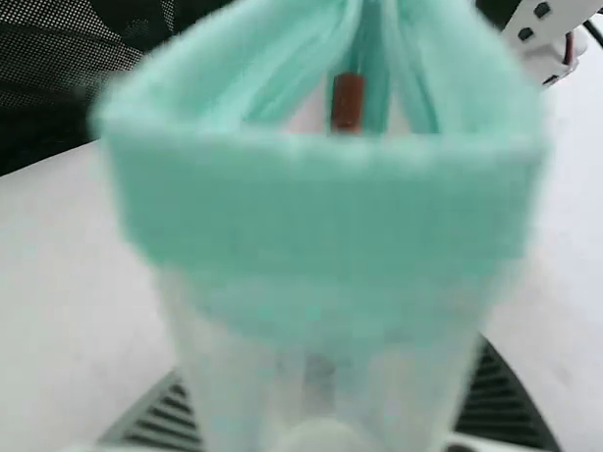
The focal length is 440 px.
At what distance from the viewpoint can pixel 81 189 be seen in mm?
365

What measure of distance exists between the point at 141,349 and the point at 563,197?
0.31m

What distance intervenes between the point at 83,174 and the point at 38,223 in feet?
0.19

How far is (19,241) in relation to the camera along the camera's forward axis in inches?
13.17

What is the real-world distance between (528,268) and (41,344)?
1.017ft

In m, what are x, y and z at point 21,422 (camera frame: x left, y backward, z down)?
(0.148, -0.233, 0.104)

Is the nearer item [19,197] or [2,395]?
[2,395]

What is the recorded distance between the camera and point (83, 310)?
279 millimetres

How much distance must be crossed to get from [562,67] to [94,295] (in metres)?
0.33

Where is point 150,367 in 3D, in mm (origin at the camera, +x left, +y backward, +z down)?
(82, -242, 77)

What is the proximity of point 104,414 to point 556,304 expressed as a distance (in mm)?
266

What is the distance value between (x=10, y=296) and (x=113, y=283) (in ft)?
0.24

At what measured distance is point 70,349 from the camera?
260 millimetres

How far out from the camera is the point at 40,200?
36.5 centimetres

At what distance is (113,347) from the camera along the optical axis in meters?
0.26

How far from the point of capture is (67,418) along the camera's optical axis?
9.06 inches

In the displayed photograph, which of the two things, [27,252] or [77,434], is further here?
[27,252]

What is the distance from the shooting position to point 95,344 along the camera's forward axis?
10.19 inches

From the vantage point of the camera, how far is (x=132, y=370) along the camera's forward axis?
24.3cm

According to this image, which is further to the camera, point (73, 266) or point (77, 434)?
point (73, 266)

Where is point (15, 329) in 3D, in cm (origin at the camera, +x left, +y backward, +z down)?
(17.8, -27.7, 6.5)
